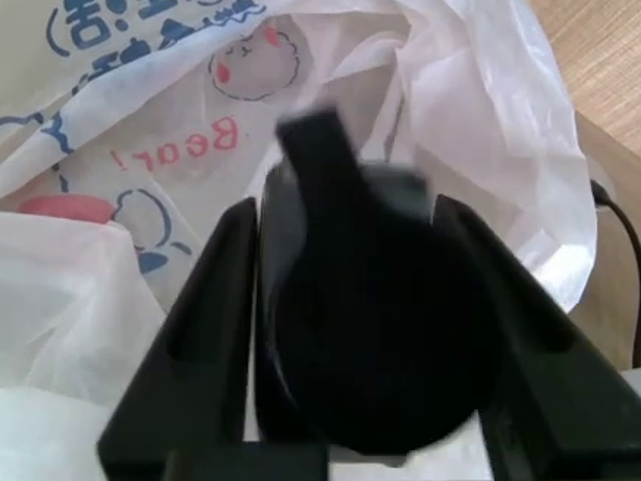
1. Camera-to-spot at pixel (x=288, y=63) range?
278 mm
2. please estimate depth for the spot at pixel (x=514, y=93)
257 mm
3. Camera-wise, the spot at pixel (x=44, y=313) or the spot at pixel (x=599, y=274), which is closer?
the spot at pixel (x=44, y=313)
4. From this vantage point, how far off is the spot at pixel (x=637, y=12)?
354 mm
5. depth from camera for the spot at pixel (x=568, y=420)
70 mm
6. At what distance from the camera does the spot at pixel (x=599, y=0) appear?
356 mm
